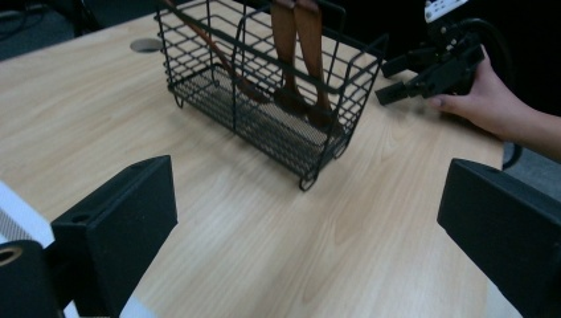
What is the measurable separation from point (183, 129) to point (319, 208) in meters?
0.18

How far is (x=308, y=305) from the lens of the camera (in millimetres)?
217

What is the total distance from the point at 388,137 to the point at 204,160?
227 mm

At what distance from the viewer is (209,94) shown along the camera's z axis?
37.5 cm

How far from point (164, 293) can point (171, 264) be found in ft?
0.07

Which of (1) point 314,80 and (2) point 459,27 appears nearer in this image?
(1) point 314,80

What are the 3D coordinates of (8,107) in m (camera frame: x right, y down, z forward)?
(-0.304, -0.057, 0.319)

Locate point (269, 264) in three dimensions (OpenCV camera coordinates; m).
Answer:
(-0.009, 0.086, 0.235)

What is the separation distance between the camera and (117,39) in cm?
44.6

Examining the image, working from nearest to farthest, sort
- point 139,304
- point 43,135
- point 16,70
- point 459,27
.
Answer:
point 139,304, point 43,135, point 459,27, point 16,70

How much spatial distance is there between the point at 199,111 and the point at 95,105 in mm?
120

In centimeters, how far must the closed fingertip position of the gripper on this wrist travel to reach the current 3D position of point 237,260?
14.9

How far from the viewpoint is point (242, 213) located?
264mm

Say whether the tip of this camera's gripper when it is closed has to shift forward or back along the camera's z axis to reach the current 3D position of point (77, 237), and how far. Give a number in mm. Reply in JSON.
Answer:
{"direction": "back", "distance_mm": 58}

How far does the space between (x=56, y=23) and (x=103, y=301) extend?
216.0 centimetres

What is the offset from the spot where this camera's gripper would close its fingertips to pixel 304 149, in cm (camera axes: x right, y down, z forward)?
(1.8, -1.9, 21.6)

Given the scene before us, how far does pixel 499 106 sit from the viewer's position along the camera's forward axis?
14.11 inches

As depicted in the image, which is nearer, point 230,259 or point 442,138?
point 230,259

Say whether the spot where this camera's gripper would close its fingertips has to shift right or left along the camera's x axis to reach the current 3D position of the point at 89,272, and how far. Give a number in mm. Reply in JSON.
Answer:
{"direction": "left", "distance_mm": 49}

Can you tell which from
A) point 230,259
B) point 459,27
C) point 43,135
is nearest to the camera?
point 230,259

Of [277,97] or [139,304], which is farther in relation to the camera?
[277,97]

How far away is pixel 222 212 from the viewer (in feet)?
0.86

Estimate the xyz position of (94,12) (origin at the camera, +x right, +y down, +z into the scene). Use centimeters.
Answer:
(-54.8, -43.2, 83.9)

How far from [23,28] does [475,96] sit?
6.877ft

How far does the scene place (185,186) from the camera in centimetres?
27.7

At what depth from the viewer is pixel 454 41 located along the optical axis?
1.171 ft

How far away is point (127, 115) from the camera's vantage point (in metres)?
0.33
